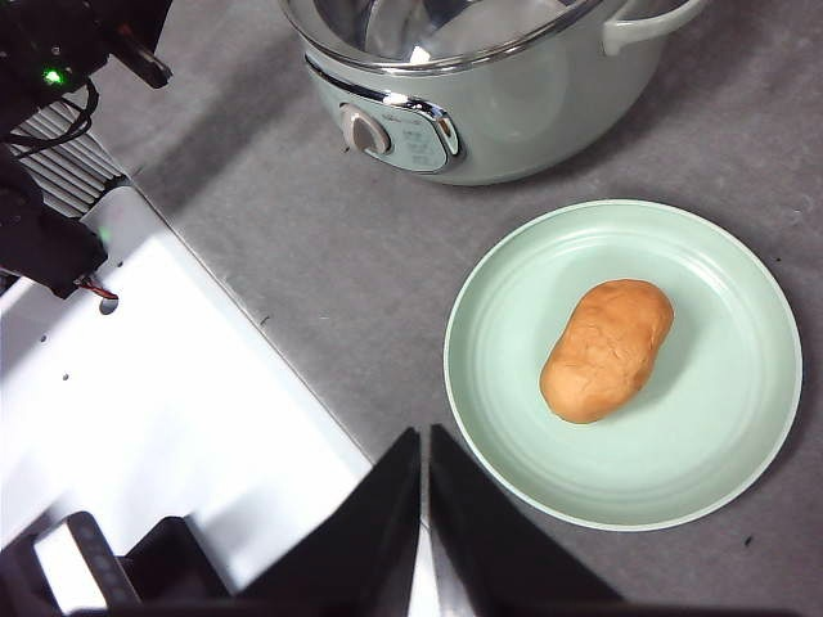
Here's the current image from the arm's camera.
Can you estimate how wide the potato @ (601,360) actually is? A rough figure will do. I'd estimate 5 cm.
